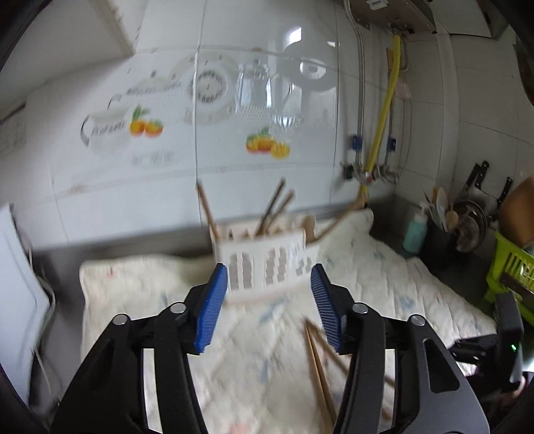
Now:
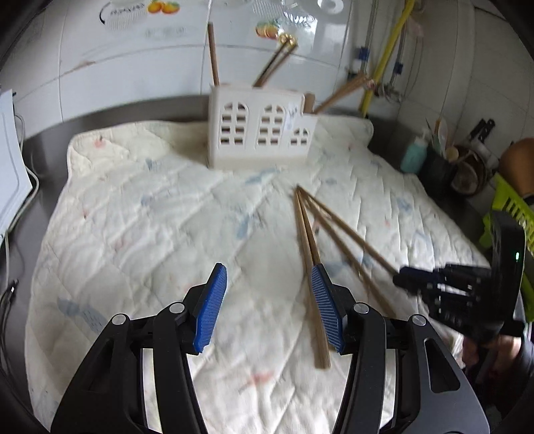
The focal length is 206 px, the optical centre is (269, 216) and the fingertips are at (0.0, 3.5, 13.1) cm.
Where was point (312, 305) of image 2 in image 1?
[324, 425]
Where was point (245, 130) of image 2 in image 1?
[252, 276]
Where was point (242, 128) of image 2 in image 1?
[249, 274]
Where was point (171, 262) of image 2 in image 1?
[211, 408]
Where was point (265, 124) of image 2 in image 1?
[270, 266]
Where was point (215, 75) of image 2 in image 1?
[212, 228]
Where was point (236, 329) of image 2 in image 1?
out of view
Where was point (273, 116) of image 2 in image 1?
[277, 258]
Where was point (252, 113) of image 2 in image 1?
[257, 260]
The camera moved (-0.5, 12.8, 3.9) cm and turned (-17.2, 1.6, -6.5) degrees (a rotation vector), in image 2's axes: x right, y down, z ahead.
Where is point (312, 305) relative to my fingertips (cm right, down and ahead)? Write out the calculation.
Match in image 1: (324, 425)
Lens distortion: too large to triangulate
Estimated depth ≈ 18.0 cm
Right of the camera ≈ 4.1 cm
Down from the camera ≈ 8.5 cm
From the fingertips = (right, down, depth) - fingertips = (4.1, 8.5, 18.0) - (0.0, 3.5, 13.1) = (4.1, 5.0, 4.9) cm
Between the fingers? no
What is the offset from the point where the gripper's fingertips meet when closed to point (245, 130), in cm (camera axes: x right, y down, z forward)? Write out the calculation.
Match in image 1: (252, 276)
Lens distortion: too large to triangulate
Estimated depth ≈ 30.8 cm
Right of the camera ≈ -3.8 cm
Down from the camera ≈ -13.6 cm
From the fingertips = (right, down, depth) - fingertips = (-3.8, -13.6, 30.8) - (0.0, 3.5, 13.1) = (-3.8, -17.1, 17.7) cm
Between the fingers? no
